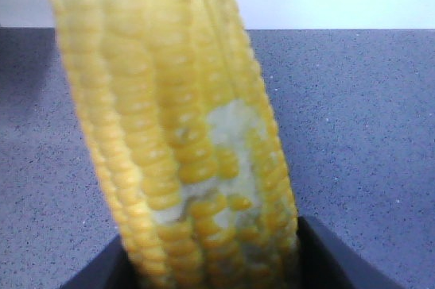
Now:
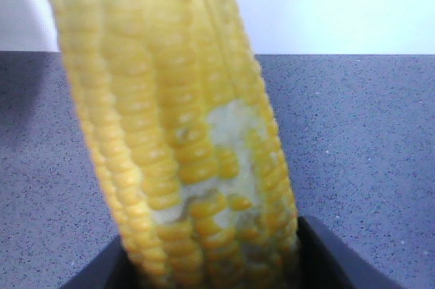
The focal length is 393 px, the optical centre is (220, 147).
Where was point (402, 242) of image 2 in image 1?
[397, 201]
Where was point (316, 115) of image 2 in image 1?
[316, 86]
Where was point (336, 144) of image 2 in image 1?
[335, 112]
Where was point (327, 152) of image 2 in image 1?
[326, 120]
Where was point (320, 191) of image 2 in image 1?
[319, 155]
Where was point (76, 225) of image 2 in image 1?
[87, 187]
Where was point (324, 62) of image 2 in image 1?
[324, 36]
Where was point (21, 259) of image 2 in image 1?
[34, 217]
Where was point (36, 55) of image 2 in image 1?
[47, 31]
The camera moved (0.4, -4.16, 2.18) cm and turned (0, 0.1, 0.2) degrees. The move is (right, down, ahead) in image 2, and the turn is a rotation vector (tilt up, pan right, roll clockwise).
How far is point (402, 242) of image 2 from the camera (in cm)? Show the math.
Same point in image 1: (397, 201)
Lens distortion: small
With the camera's turn undone = (397, 201) rotated by (0, -0.1, -0.2) degrees = (396, 200)
Shift in y = 200 − 242 = -42 px
Pixels from centre = 200 − 147 = 53 px
Depth = (focal length × move down − pixels from centre × move ahead) / shift = (393 × (-4.16) − 53 × 2.18) / (-42) = (-1634.88 − 115.54) / (-42) = -1750.42 / (-42) = 41.7 cm
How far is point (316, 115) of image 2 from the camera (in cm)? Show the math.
Same point in image 1: (316, 86)
Lens distortion: small
With the camera's turn undone = (316, 86) rotated by (0, -0.1, -0.2) degrees = (315, 86)
Shift in y = 86 − 115 = -29 px
Pixels from centre = 86 − 147 = -61 px
Depth = (focal length × move down − pixels from centre × move ahead) / shift = (393 × (-4.16) − (-61) × 2.18) / (-29) = (-1634.88 − (-132.98)) / (-29) = -1501.9 / (-29) = 51.8 cm
